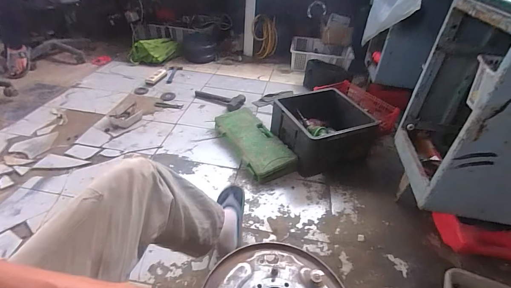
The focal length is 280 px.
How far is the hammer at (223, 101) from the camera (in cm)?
177.2
